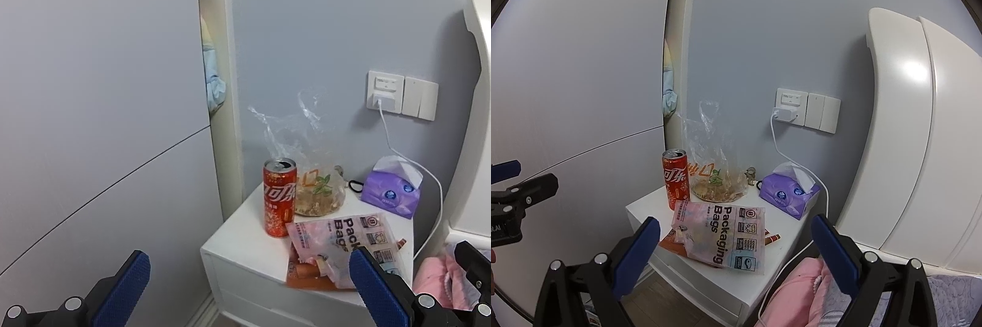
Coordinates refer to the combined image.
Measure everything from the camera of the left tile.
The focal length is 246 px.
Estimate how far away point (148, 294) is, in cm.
52.2
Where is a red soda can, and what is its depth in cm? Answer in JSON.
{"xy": [280, 203], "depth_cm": 41.6}
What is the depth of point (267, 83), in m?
0.584
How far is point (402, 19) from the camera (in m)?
0.357
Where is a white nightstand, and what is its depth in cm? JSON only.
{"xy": [247, 243], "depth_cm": 45.4}
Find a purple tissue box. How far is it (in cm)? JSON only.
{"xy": [392, 193], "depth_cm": 46.7}
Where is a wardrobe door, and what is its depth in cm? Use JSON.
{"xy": [52, 123], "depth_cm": 26.7}
